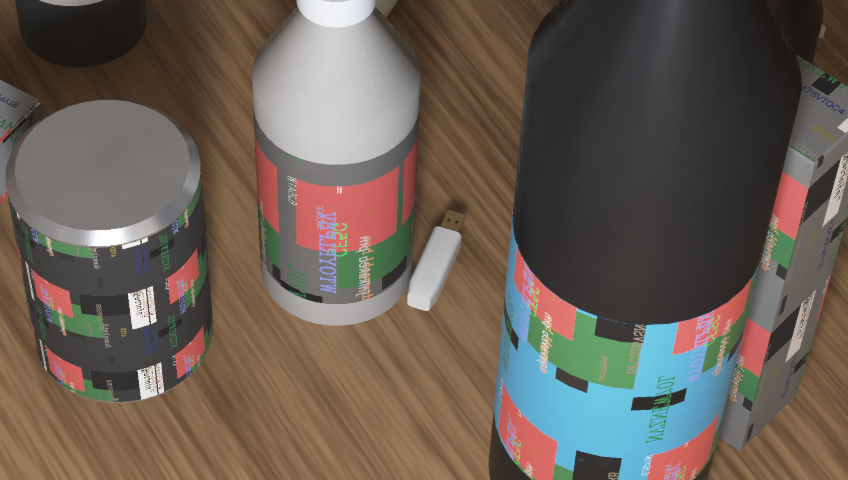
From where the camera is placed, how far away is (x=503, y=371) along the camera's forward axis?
2.642 ft

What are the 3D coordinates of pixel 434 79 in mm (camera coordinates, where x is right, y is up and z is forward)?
(5, 75, 1007)

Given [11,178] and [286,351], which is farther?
[286,351]

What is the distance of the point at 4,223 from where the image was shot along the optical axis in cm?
94.5

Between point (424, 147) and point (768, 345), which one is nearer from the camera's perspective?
point (768, 345)

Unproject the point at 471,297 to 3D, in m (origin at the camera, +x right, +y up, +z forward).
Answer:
(0.020, -0.025, 0.927)

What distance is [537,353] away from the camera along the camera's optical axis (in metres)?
0.765

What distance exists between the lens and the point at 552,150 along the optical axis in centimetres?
68.6

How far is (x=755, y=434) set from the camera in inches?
34.79

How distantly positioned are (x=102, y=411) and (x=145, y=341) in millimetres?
48

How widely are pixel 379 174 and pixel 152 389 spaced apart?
13.1cm

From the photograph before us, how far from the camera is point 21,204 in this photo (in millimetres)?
811

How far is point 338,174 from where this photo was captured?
2.753ft

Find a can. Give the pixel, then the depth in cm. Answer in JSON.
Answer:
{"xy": [112, 248], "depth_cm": 80.5}

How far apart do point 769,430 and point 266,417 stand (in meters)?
0.206

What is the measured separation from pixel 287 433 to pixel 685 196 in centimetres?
26.3

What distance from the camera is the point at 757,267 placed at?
2.438 ft

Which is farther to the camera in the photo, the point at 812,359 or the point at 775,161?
the point at 812,359
